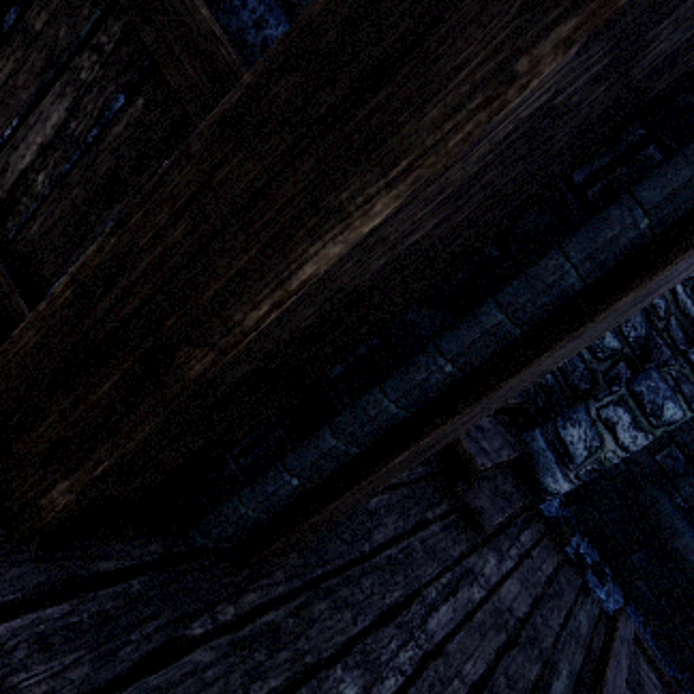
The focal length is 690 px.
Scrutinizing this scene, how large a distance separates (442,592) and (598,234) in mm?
2163

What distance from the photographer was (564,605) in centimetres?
446

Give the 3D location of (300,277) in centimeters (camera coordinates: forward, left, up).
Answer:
(129, 8, 11)

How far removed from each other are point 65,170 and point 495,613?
2863 mm

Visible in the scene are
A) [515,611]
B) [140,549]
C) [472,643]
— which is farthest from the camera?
[515,611]

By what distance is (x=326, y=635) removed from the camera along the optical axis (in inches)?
87.7

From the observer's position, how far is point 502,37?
3.78ft

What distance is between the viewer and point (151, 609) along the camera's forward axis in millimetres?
1738

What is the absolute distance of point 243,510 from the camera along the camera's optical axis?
183 centimetres

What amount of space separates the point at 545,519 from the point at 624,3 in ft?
16.0

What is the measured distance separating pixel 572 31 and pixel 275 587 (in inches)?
69.2

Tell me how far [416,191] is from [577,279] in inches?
20.9

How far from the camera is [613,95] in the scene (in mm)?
1350

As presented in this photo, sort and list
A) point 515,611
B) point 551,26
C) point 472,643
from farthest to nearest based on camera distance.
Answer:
point 515,611 → point 472,643 → point 551,26

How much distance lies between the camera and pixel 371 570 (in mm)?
2748

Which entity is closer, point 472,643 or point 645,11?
point 645,11

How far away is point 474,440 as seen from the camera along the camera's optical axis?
4.25m

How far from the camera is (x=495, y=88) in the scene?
3.77 feet

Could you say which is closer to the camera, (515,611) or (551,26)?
(551,26)

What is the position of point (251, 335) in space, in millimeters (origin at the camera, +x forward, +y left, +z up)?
(1346, 180, 12)

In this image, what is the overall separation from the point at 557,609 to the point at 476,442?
1287mm

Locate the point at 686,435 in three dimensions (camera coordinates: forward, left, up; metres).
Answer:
(5.99, -3.05, -0.81)

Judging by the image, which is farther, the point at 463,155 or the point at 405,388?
the point at 405,388
